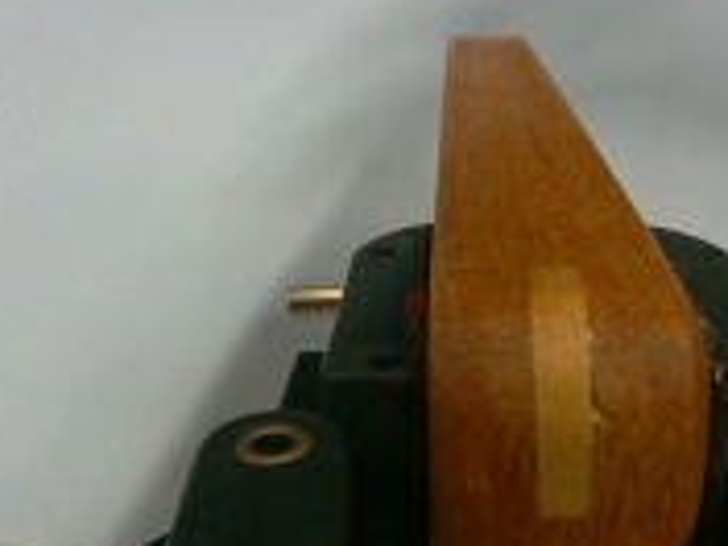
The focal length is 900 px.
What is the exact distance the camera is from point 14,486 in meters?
0.254

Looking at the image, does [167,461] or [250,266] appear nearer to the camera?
[167,461]

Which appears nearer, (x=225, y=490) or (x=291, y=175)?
(x=225, y=490)

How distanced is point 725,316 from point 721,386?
0.012 metres

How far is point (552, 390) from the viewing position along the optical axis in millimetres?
71

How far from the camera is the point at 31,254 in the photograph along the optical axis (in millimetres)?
296

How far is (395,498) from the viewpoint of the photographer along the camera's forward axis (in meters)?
0.081

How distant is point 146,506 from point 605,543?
19.9cm

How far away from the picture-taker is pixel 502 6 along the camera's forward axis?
0.371m

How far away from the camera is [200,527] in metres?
0.066

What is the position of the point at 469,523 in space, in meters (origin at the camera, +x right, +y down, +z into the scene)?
(0.009, 0.021, 0.074)

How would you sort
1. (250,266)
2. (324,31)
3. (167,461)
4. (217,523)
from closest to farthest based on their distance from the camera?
(217,523), (167,461), (250,266), (324,31)

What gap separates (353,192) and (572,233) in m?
0.226

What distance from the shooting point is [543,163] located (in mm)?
125

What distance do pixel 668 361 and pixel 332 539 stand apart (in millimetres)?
30

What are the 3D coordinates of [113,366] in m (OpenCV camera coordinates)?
(-0.073, 0.028, 0.275)

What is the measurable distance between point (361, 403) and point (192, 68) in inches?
11.21

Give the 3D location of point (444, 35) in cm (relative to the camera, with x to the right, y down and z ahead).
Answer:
(3.3, -9.5, 35.9)

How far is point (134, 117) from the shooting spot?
1.078 ft

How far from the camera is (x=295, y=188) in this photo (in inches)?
12.36

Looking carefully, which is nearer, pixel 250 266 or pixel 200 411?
pixel 200 411

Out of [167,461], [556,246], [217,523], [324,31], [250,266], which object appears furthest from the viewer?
[324,31]

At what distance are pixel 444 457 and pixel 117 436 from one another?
0.207 meters
